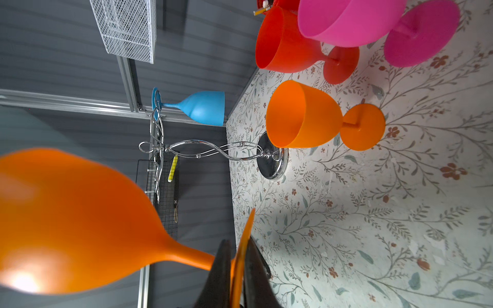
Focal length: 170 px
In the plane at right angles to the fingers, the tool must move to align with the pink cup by 10.1 centimeters to the right and 11.5 centimeters up.
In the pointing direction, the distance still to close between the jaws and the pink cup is 13.4 centimeters.
